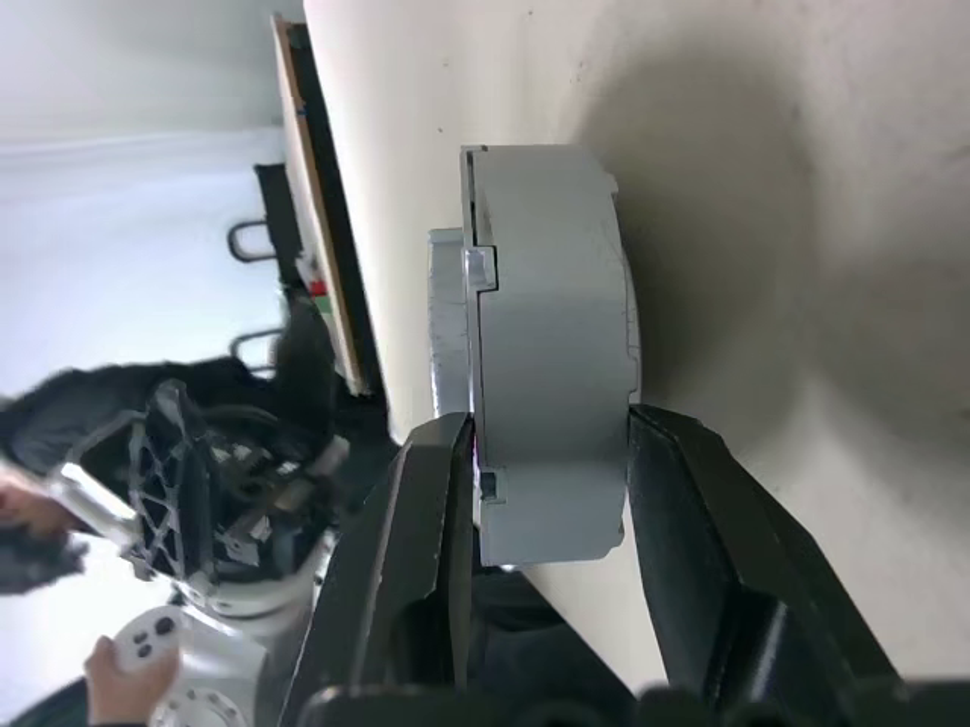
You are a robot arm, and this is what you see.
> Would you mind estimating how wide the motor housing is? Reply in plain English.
The motor housing has a width of 0.036 m.
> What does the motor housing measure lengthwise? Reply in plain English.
At its longest, the motor housing measures roughly 0.077 m.
